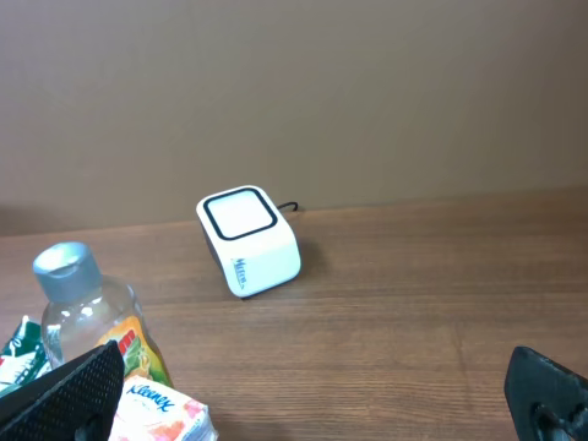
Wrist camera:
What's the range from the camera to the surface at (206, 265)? It's roughly 533 mm from the lens.
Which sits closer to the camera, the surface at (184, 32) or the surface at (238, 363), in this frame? It's the surface at (238, 363).
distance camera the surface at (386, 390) I'd estimate 307 mm.
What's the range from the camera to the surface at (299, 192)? Close to 637 mm.
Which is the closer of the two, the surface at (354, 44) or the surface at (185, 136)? It's the surface at (354, 44).
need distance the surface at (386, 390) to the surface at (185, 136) Around 470 mm.
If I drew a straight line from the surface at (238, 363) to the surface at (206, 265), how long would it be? I'd say 196 mm.
